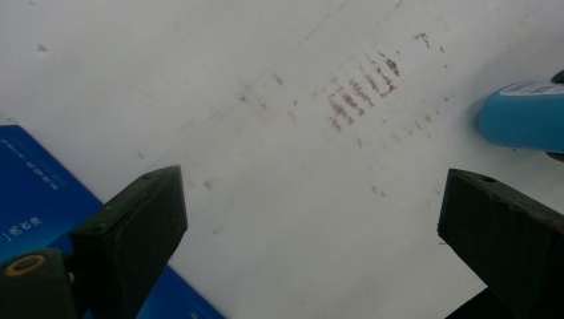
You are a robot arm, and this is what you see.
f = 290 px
Which is the more distant of the point at (x=200, y=263) and the point at (x=76, y=37)?
Answer: the point at (x=200, y=263)
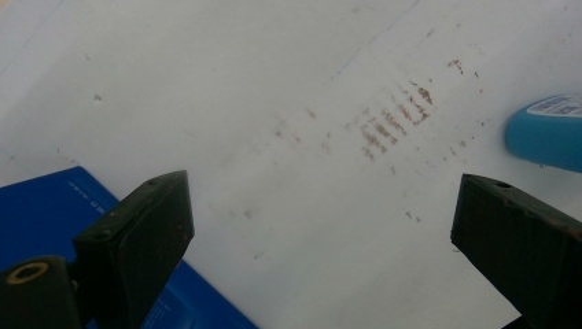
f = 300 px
Which is the more distant of the point at (x=202, y=62) and the point at (x=368, y=274)?
Answer: the point at (x=368, y=274)
